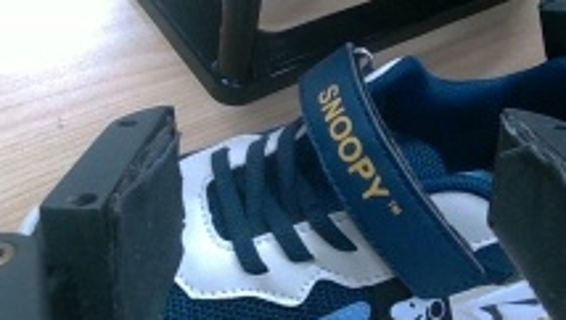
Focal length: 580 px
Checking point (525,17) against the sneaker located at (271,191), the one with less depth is the sneaker located at (271,191).
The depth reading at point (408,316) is 18 cm.
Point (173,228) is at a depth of 10 cm.
